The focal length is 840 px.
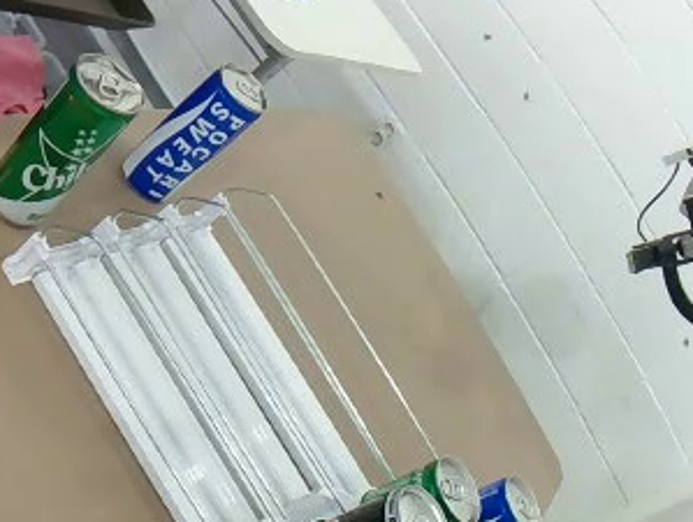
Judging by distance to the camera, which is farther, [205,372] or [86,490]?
[205,372]

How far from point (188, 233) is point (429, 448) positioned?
1.084 feet

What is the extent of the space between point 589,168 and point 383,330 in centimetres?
104.0

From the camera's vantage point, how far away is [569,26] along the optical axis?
1.73m

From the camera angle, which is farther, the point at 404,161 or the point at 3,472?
the point at 404,161

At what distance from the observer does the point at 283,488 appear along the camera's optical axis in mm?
626

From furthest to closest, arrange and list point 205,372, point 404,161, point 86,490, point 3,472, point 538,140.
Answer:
point 404,161
point 538,140
point 205,372
point 86,490
point 3,472

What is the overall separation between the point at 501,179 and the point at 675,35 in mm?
507

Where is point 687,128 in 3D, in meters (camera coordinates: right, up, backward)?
(0.714, 0.291, -1.663)

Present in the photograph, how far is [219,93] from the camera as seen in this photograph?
0.65m

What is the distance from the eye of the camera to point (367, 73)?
77.34 inches

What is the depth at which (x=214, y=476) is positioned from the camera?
57.1 centimetres

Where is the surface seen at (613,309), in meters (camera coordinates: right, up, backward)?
(0.594, -0.094, -1.812)

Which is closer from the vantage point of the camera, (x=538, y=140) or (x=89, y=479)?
(x=89, y=479)

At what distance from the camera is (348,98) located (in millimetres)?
1994

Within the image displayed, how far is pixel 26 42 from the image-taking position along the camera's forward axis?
1758mm

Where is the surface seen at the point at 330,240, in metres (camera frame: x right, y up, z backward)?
(-0.017, 0.023, -0.909)

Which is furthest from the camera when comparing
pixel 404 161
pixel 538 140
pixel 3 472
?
pixel 404 161

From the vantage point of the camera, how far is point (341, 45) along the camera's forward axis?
1.34 m

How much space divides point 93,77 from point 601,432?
64.86 inches

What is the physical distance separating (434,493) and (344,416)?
0.23 meters

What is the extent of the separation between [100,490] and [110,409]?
60 mm

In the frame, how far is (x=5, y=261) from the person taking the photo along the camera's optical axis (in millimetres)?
531
